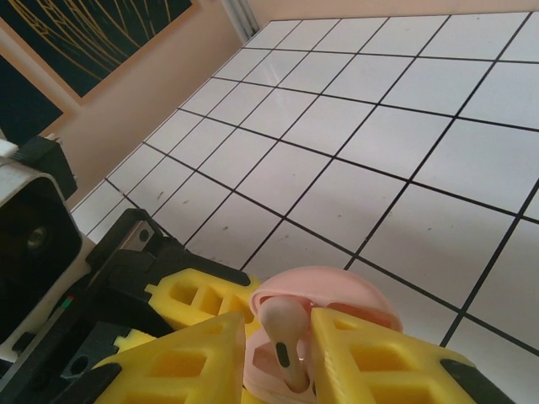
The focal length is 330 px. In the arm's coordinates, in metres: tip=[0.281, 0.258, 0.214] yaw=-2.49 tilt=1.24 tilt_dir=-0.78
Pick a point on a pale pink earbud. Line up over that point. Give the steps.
Pale pink earbud: at (282, 331)
Where the gripper would land: (279, 330)
Offset right in the picture ≈ 0.001 m
Offset up in the picture ≈ -0.001 m
Picture right, in the arm's axes = (cos(yaw), sin(yaw)) = (cos(-2.49), sin(-2.49)) = (-0.795, -0.606)
Picture up, in the arm's axes = (-sin(yaw), cos(yaw)) = (0.606, -0.795)
Move = offset right · picture right + offset up · picture up = 0.001 · (-0.795, -0.606) + (-0.001) · (0.606, -0.795) = (-0.001, 0.000) m
Target = tip + move = (0.281, 0.258) + (-0.001, 0.000) = (0.280, 0.258) m
Length of the move = √((-0.001)² + 0.000²) = 0.001 m
Lined up before the move (within 0.02 m)? 0.001 < 0.02, so yes
